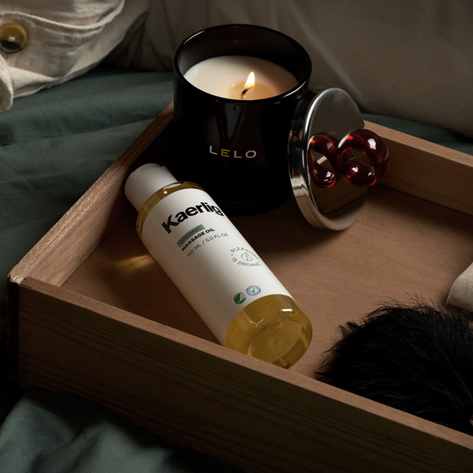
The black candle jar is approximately 6.7 cm in width.
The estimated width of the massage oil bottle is 4.3 cm.
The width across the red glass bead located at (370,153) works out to 3.0 cm.
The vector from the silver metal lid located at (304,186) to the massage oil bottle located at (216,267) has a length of 7.9 cm.
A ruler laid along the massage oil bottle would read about 13.1 cm.
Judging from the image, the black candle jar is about 10.9 cm long.
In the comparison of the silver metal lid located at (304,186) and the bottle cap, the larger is the silver metal lid.
